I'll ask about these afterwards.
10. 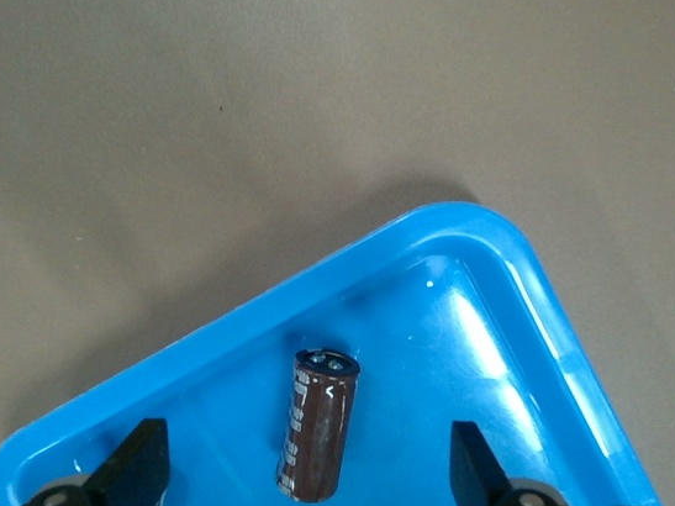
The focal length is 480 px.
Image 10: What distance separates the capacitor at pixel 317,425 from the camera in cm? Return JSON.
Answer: {"answer_cm": 20}
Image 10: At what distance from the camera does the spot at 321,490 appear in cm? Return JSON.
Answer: {"answer_cm": 20}
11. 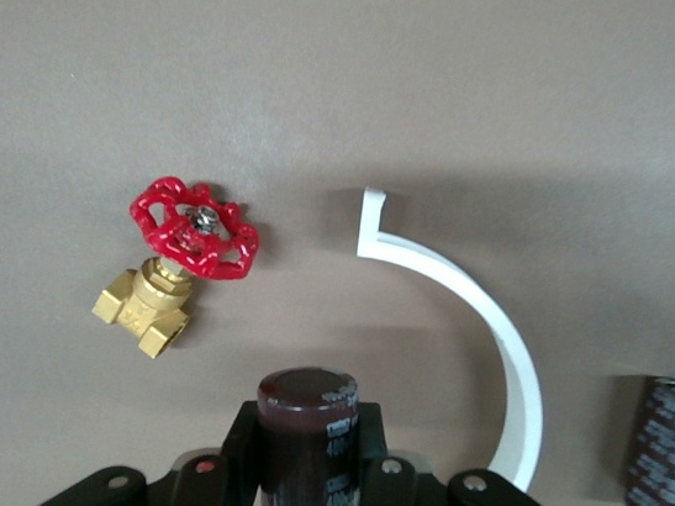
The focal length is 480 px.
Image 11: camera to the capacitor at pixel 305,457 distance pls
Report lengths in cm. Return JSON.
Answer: {"answer_cm": 13}
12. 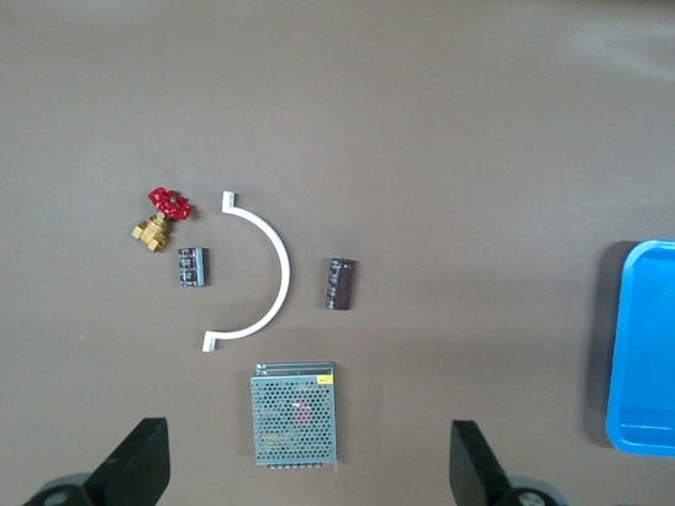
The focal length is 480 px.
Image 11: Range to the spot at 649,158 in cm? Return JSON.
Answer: {"answer_cm": 20}
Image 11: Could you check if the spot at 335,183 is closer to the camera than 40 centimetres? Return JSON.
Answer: {"answer": true}
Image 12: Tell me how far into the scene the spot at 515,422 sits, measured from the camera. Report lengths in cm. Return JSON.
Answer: {"answer_cm": 60}
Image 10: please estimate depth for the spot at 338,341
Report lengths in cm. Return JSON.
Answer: {"answer_cm": 22}
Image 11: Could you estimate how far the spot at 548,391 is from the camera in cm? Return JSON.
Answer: {"answer_cm": 22}
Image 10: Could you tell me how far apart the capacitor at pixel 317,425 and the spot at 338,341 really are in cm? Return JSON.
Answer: {"answer_cm": 4}
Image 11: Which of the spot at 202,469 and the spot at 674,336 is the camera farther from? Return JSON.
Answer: {"answer": "spot at 674,336"}
